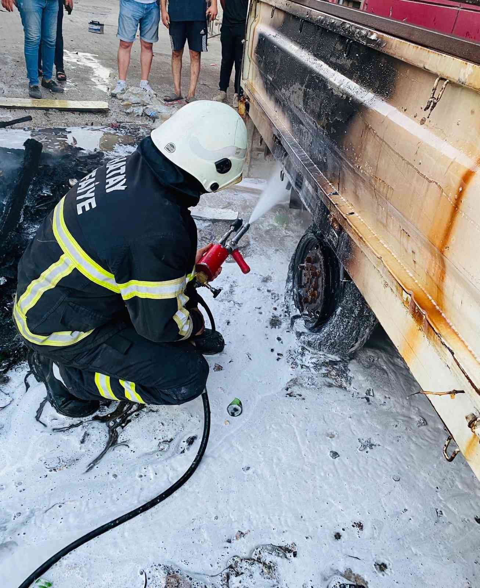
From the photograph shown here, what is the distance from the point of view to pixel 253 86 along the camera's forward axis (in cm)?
374

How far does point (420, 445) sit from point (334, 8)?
232cm

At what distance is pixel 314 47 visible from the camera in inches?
94.0

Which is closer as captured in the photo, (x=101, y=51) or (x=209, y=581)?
(x=209, y=581)

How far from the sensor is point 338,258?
79.4 inches

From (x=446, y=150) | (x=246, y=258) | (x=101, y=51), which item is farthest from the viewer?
(x=101, y=51)

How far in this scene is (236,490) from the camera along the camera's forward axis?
192 centimetres

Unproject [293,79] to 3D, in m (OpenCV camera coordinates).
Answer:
(0.34, -1.35, 2.69)

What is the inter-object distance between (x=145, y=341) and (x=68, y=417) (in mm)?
572

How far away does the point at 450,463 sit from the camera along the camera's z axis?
6.90ft

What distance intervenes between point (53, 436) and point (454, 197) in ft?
6.48

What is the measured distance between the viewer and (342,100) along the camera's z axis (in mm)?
1995

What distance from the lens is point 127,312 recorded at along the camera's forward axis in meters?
2.07

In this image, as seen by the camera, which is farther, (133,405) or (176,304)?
(133,405)

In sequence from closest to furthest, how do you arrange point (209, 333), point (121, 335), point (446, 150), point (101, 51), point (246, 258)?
point (446, 150)
point (121, 335)
point (209, 333)
point (246, 258)
point (101, 51)

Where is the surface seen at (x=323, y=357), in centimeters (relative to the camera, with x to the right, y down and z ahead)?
(51, 38, 258)

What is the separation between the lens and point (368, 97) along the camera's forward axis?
5.85ft

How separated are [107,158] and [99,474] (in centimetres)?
342

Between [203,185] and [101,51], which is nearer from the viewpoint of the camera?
[203,185]

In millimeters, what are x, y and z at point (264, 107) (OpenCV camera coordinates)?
(190, -1467, 3361)

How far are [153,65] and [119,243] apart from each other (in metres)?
7.99

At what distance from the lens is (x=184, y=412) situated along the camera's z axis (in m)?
2.24

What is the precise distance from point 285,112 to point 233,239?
1.17 meters
